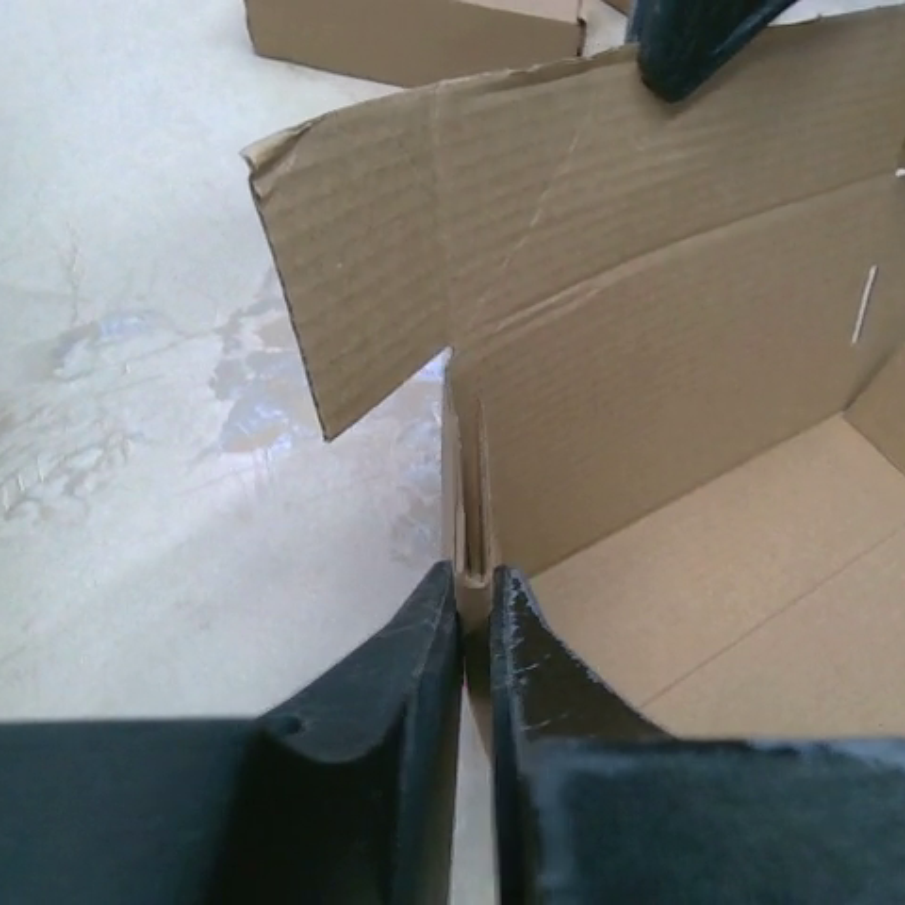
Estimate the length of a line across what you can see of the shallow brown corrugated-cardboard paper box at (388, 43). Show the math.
True size: about 18.1 cm
Opposite edges: (253, 43), (581, 43)
Apparent size = 581 - 253 = 328 px
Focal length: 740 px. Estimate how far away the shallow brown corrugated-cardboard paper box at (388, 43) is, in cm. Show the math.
Depth = focal length * true size / apparent size = 740 * 18.1 / 328 = 40.8 cm
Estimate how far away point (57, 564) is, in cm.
25.7
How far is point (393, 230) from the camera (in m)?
0.128
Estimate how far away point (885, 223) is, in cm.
22.9
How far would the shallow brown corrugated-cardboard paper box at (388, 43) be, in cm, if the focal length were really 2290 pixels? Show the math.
Depth = focal length * true size / apparent size = 2290 * 18.1 / 328 = 126.4 cm
